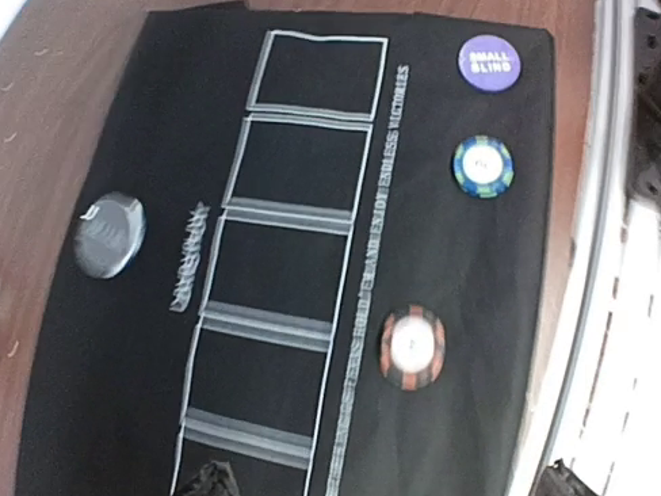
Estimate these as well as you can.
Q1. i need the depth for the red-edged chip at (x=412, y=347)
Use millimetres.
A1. 278 mm

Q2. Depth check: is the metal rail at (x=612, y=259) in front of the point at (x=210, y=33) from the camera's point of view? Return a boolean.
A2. true

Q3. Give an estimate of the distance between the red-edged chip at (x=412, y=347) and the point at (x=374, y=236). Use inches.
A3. 3.0 in

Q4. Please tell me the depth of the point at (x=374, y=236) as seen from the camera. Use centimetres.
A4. 30.2 cm

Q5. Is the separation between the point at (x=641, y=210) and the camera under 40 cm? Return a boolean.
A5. true

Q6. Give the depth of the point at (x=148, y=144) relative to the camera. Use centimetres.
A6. 35.3 cm

